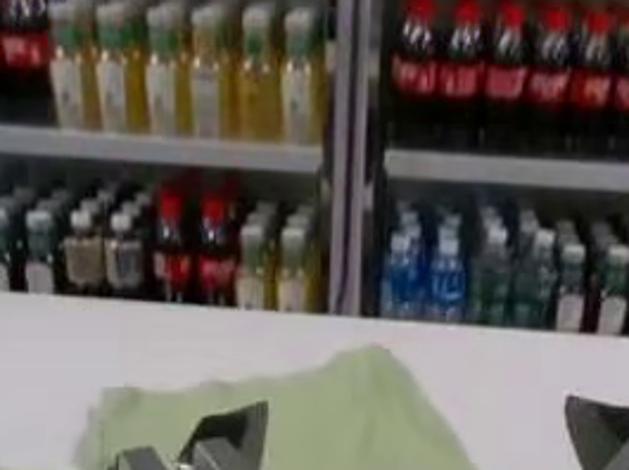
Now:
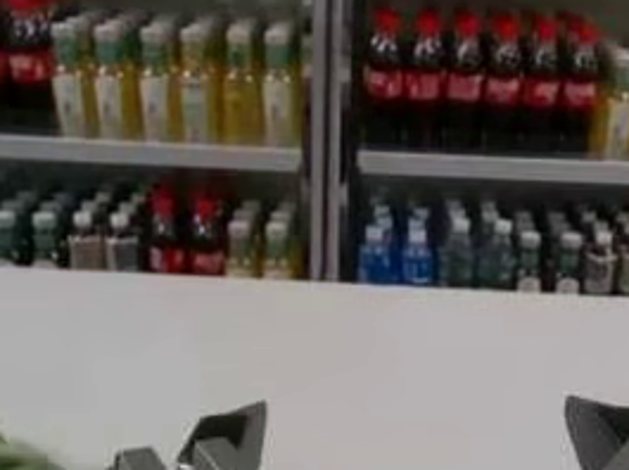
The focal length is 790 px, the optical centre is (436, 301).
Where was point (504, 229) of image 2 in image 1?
[545, 240]
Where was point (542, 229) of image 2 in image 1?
[587, 241]
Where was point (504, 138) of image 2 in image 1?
[548, 141]
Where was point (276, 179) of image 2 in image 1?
[294, 180]
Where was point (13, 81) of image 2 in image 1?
[6, 67]
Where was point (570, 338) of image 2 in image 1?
out of view
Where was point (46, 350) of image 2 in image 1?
out of view
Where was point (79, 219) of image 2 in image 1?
[77, 220]
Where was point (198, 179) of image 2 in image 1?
[208, 178]
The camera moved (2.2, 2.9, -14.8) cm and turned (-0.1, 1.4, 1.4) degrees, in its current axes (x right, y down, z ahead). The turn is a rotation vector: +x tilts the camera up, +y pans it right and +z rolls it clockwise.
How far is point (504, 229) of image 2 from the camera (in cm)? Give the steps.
Same point in image 1: (545, 240)
Lens distortion: small
Without the rotation = (545, 240) rotated by (0.1, -1.4, -1.4) degrees = (524, 236)
Parallax in x = 524 - 504 = 20 px
Pixels from centre = 524 - 436 = 88 px
Depth = (focal length × move right - pixels from centre × move ahead) / parallax = (790 × 2.2 - 88 × (-14.8)) / 20 = (1738 - (-1302.4)) / 20 = 3040.4 / 20 = 152.0 cm
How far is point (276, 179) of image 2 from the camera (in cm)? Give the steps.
Same point in image 1: (294, 180)
Lens distortion: small
Without the rotation = (294, 180) rotated by (0.1, -1.4, -1.4) degrees = (271, 182)
Parallax in x = 271 - 276 = -5 px, too small to triangulate
Estimated depth ≈ 163.9 cm
